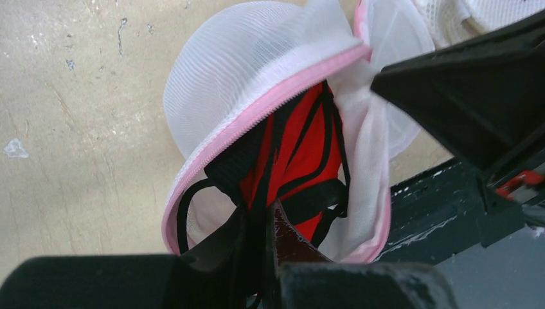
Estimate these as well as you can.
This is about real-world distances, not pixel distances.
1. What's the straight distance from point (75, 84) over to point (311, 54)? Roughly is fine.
Roughly 0.21 metres in a straight line.
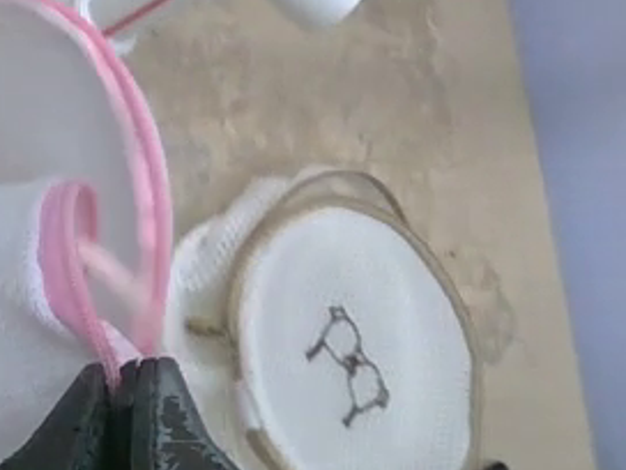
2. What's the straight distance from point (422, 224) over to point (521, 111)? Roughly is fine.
Roughly 0.17 metres in a straight line.
